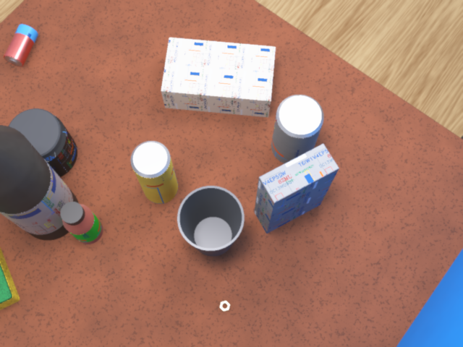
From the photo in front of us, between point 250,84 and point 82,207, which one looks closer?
point 82,207

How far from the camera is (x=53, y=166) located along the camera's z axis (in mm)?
889

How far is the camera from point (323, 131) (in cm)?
96.2

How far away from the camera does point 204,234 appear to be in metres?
0.905

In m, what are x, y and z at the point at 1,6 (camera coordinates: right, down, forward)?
(-0.749, -0.546, 1.977)

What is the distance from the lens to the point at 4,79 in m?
0.991

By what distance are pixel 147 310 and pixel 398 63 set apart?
1338mm

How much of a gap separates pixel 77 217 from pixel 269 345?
1.055 ft

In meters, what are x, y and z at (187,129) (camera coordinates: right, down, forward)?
(-0.071, -0.070, 0.963)

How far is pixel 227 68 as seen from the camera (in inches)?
36.57

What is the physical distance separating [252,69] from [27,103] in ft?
1.206

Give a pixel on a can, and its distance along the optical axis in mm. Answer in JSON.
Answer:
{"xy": [155, 171], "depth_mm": 799}

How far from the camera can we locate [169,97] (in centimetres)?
93.5

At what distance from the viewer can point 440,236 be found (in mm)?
909

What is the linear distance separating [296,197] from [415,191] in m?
0.243

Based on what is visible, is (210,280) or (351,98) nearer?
(210,280)

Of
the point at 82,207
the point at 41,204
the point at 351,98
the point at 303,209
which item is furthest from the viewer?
the point at 351,98

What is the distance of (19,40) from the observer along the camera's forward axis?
97.8cm
